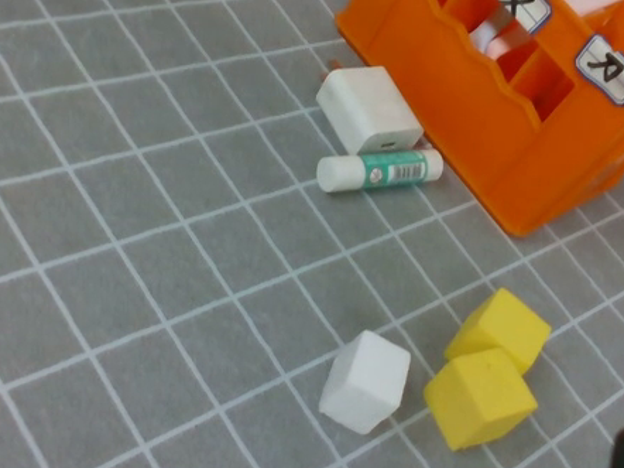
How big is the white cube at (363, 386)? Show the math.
Physical size ≈ 4.5 cm
Endpoints: (344, 426), (387, 340)
Apparent size = sqrt((387 - 344)^2 + (426 - 340)^2) = 96 px
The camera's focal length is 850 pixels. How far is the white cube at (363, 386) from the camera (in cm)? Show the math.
Depth = focal length * physical size / apparent size = 850 * 4.5 / 96 = 39.8 cm
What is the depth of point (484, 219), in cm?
52.9
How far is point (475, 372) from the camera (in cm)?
41.2
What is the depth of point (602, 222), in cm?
57.7
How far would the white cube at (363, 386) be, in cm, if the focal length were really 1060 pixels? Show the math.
Depth = focal length * physical size / apparent size = 1060 * 4.5 / 96 = 49.7 cm
